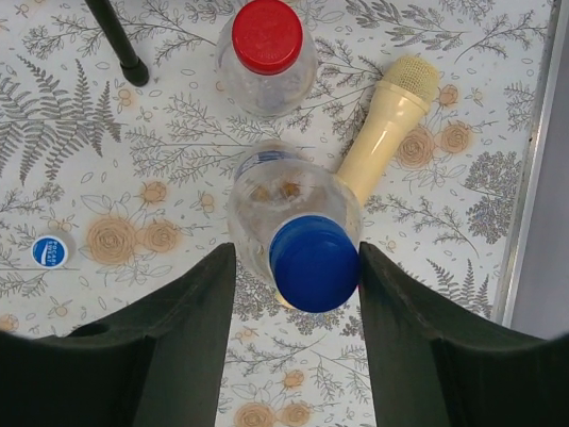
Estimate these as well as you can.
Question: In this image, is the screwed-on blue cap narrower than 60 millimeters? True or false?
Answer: true

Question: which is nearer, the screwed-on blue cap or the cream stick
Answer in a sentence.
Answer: Comparing the screwed-on blue cap with the cream stick, the nearer to the camera is the screwed-on blue cap.

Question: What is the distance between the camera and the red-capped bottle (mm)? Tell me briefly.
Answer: The depth of the red-capped bottle is 185 millimeters.

